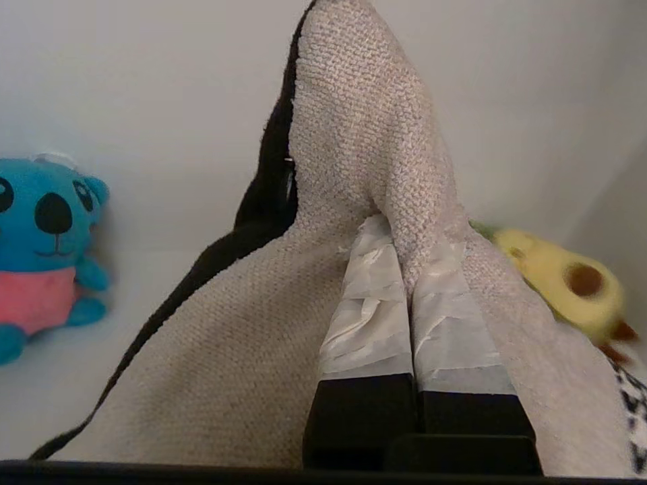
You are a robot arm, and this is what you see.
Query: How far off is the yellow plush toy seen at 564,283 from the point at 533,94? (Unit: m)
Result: 0.286 m
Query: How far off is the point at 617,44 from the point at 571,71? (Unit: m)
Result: 0.062 m
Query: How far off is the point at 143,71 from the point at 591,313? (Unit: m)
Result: 0.655 m
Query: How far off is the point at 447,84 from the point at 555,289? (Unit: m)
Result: 0.344 m
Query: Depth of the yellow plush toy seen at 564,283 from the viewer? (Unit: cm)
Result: 65.3 cm
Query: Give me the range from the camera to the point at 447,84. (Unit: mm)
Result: 568 mm
